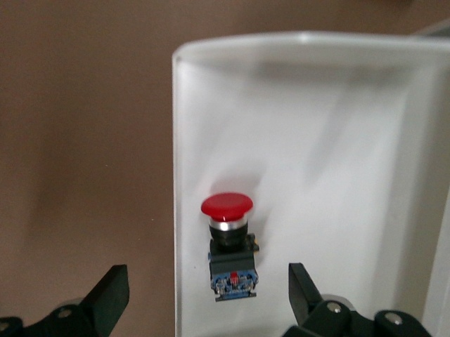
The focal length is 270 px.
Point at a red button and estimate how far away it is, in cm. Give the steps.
Location: (230, 206)
Endpoints: (201, 207), (252, 207)
Apparent span = 252 − 201 = 51 px
Actual span ≈ 4.0 cm
Distance from the camera = focal length × actual span ÷ apparent span = 270 × 4.0 ÷ 51 = 21.2 cm
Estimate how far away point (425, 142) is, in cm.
23.5
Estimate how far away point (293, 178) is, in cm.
23.8
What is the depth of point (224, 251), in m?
0.23
